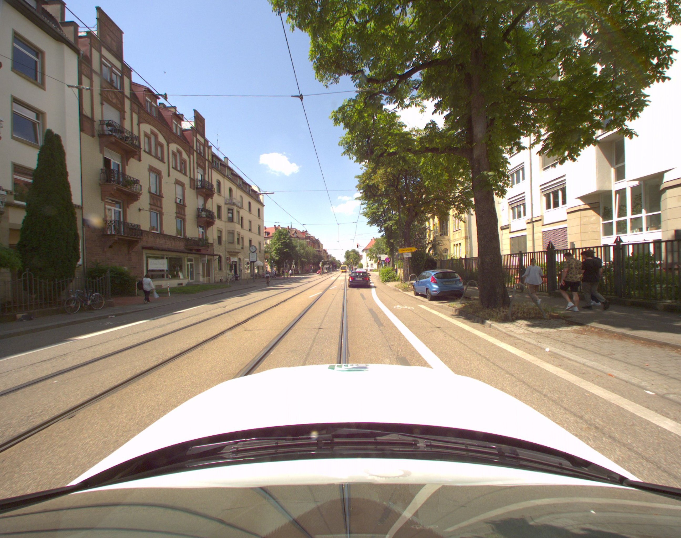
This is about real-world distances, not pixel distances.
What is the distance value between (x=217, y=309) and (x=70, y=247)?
670cm

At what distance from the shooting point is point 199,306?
39.3 feet

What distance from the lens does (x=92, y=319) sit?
363 inches

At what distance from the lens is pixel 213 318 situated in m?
8.49

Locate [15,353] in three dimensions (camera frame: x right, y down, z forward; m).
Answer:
(-6.79, 1.75, 5.24)

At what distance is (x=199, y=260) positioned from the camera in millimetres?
29880

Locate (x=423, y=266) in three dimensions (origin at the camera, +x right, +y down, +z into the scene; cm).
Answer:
(1149, -9, 3731)

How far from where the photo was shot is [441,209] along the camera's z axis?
19.8 metres

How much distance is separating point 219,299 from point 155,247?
1311 centimetres

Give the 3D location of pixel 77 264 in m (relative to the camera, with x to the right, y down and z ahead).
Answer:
(-11.64, -0.14, 11.09)

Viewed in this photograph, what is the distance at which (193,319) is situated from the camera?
8.29m

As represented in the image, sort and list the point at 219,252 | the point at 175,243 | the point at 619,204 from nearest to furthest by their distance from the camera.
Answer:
the point at 619,204
the point at 175,243
the point at 219,252

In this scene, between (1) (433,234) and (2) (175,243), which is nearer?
(2) (175,243)

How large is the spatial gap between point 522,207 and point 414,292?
14.0 metres

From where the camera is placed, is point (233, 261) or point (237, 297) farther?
point (233, 261)

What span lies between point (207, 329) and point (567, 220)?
70.6 ft

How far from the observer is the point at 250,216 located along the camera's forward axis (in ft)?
153

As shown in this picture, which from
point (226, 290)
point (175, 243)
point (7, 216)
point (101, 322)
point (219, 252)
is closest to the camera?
point (101, 322)

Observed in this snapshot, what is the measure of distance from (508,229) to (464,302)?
17536 millimetres

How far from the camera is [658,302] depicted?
731 centimetres

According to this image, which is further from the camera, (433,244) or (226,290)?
(433,244)

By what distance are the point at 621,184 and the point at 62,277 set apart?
2758 centimetres

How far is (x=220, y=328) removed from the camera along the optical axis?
22.6 ft
